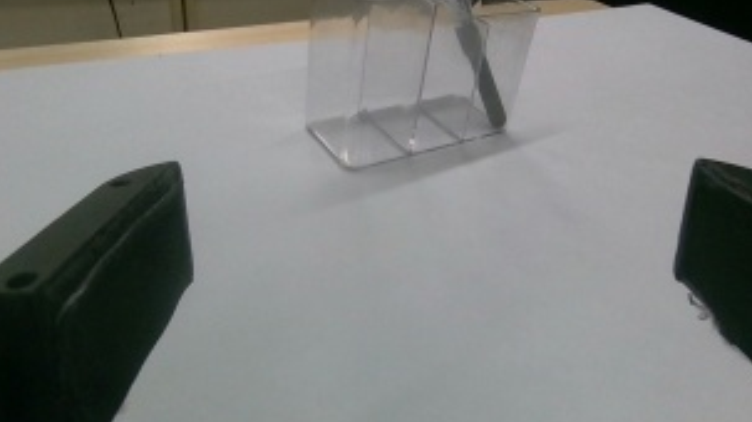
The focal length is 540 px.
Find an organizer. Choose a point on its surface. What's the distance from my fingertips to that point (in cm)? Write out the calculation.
Where the fingertips would meet: pixel (424, 184), depth ≈ 11.4 cm
Organizer: pixel (415, 55), depth ≈ 28.5 cm
Ahead = object depth - fingertip depth = 28.5 - 11.4 = 17.1 cm
Right of the fingertips ≈ 1.0 cm
Down from the fingertips ≈ -5.7 cm
Total distance = √(ahead² + right² + down²) = √(17.1² + 1.0² + (-5.7)²) = 18.1 cm
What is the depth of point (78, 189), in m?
0.267
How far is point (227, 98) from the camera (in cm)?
36.3
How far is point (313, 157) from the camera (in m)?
0.314
